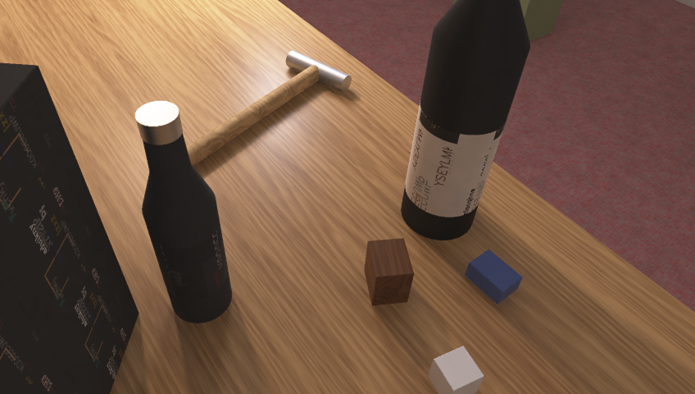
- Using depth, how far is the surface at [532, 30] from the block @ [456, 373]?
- Around 239 centimeters.
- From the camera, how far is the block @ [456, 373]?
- Around 46 centimeters.
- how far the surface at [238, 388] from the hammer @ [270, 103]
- Around 41 centimeters.
